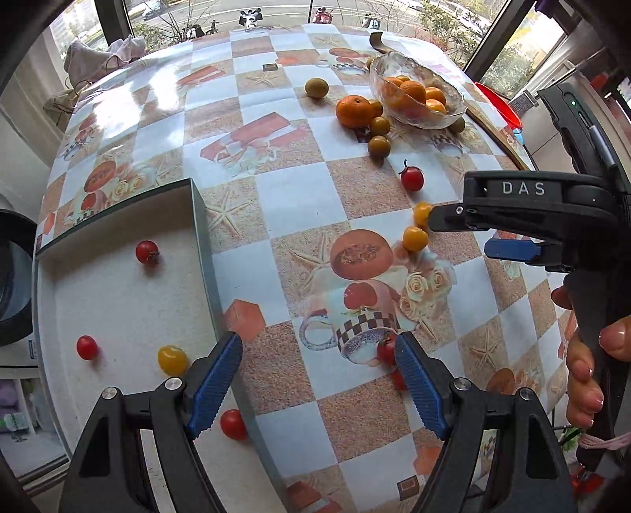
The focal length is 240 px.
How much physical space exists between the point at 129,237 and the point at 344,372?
0.697ft

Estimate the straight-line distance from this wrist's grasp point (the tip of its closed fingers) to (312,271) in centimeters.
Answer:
6.3

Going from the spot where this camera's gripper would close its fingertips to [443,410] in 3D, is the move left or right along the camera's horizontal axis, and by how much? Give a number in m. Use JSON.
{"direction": "right", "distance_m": 0.041}

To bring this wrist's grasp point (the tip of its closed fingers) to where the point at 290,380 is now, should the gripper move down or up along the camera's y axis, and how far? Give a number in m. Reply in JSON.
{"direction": "down", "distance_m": 0.045}

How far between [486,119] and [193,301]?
1.521ft

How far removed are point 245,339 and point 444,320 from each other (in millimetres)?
163

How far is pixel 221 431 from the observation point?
0.462ft

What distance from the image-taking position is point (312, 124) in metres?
0.221

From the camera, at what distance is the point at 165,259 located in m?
0.167

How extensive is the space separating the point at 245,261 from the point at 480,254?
22.4 centimetres

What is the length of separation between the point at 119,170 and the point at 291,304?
9.40 inches

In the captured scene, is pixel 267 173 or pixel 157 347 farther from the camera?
pixel 267 173

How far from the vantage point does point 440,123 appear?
0.701 feet

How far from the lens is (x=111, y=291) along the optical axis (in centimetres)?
15.3

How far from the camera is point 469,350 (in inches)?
7.25

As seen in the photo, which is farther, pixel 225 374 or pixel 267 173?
pixel 267 173

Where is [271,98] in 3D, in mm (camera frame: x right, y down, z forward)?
(-53, -197, 226)

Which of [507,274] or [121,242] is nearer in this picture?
[121,242]

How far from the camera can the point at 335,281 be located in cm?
18.4

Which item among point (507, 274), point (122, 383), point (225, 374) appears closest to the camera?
point (225, 374)

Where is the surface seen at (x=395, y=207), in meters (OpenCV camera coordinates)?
(0.070, -0.056, 0.207)

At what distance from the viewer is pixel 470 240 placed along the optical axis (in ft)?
0.694

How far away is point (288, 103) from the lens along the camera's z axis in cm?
22.5

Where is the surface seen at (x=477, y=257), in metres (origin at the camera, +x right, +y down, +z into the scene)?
(0.161, -0.012, 0.207)

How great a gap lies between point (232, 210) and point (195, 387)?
0.151 meters

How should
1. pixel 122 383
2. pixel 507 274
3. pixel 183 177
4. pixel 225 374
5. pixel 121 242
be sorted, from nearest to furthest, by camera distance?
pixel 225 374, pixel 122 383, pixel 121 242, pixel 183 177, pixel 507 274

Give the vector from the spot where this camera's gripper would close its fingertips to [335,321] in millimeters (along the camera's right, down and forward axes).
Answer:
(13, 3, 46)
